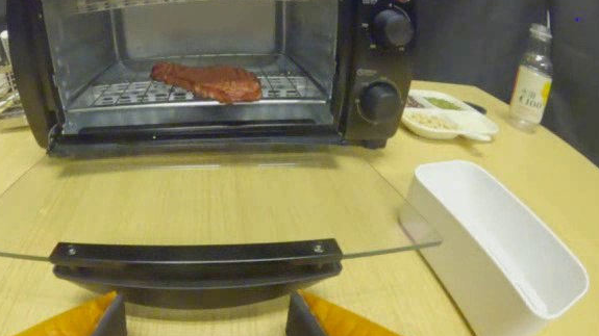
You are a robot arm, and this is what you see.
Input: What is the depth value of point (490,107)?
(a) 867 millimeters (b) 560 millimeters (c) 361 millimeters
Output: b
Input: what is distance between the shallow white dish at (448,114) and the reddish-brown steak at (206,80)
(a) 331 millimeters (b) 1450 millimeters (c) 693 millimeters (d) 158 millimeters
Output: a
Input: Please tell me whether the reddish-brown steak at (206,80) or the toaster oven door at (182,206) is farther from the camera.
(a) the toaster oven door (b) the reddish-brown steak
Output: b
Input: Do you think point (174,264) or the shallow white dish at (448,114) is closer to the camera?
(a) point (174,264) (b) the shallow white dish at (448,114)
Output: a
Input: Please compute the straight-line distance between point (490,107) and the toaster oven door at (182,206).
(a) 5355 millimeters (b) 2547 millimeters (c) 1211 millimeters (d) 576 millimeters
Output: d
